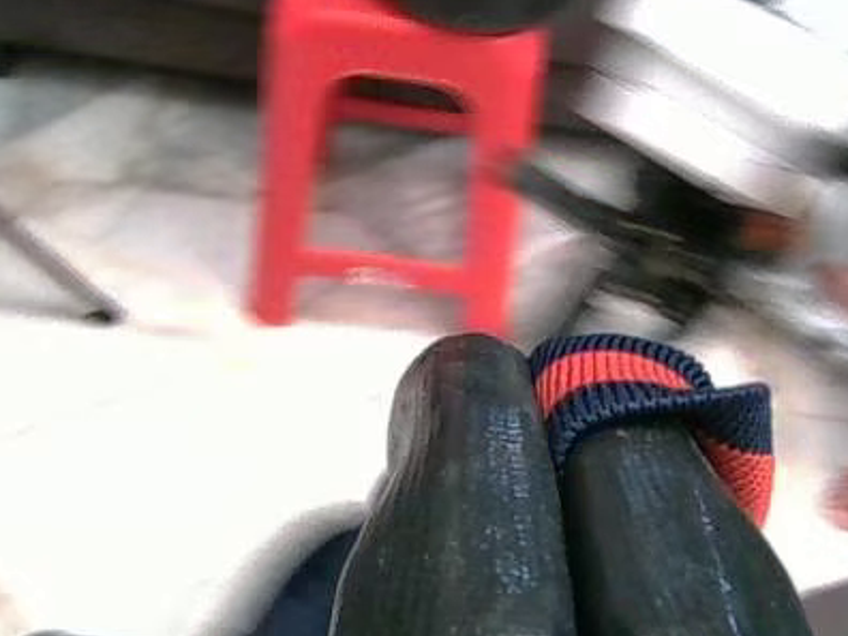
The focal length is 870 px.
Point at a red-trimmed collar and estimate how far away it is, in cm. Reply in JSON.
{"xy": [658, 388], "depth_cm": 7.6}
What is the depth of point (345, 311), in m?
1.118
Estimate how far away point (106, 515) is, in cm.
89.7
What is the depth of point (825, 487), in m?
1.081
